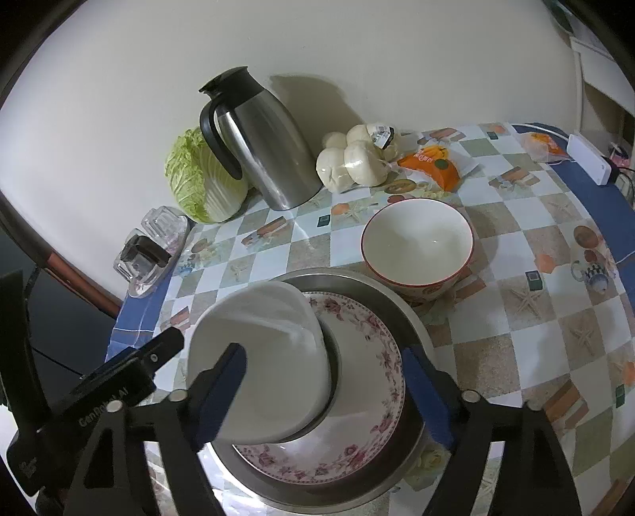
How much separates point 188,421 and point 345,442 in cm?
15.9

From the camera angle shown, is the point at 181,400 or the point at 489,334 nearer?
the point at 181,400

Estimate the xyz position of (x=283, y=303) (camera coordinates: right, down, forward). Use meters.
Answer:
(-0.028, 0.017, 0.173)

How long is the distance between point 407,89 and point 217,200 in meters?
0.435

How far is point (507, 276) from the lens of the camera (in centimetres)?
21.7

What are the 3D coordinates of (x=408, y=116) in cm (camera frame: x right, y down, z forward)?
(17.5, -33.1, 39.1)

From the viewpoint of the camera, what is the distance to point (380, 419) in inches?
6.81

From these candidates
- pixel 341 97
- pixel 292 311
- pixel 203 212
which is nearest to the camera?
pixel 292 311

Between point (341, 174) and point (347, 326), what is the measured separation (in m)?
0.248

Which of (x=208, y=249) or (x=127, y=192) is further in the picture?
(x=127, y=192)

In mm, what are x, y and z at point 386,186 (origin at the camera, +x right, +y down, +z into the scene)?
(104, -150, 365)

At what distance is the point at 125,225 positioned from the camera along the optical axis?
0.653 metres

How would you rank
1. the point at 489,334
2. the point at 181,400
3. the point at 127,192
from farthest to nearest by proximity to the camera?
the point at 127,192 → the point at 489,334 → the point at 181,400

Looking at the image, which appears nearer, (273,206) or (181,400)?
(181,400)

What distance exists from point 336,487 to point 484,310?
21.8cm

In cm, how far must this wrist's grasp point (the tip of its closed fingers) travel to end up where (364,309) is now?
9.1

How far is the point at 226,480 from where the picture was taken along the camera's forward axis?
0.682 feet

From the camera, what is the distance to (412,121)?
39.8 cm

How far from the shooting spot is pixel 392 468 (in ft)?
0.438

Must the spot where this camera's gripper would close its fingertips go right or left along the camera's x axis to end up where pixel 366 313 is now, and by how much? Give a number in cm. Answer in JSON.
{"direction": "right", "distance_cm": 3.8}

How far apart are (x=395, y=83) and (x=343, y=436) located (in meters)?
0.546

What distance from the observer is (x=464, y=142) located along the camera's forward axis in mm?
354

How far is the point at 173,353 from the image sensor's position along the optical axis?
0.143 m

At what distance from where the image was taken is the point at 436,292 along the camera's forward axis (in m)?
0.210

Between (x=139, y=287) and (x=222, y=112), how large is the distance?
0.519 m

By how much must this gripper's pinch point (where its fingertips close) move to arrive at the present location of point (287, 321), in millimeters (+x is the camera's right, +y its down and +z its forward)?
(-27, -5, 54)

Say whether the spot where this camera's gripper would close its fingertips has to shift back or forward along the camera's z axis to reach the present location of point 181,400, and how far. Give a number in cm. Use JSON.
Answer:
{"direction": "back", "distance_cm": 6.2}
